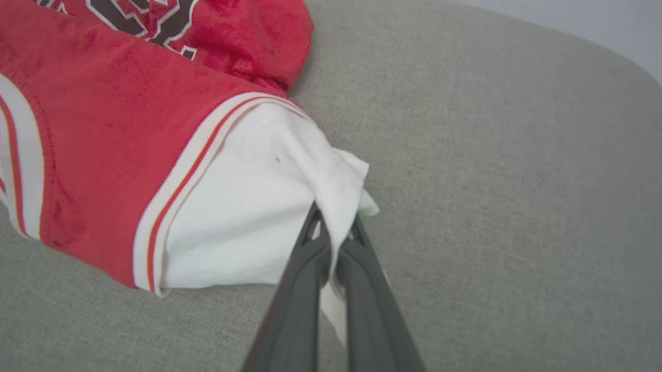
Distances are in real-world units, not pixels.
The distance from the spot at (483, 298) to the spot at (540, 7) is 0.495 metres.
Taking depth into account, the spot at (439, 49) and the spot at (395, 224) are 0.188 metres apart.
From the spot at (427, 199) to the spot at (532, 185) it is 0.085 metres.
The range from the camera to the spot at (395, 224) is 0.186 metres.
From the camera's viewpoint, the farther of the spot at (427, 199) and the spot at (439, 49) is the spot at (439, 49).
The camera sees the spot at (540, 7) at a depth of 0.429 metres.
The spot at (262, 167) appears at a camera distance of 0.133 metres.
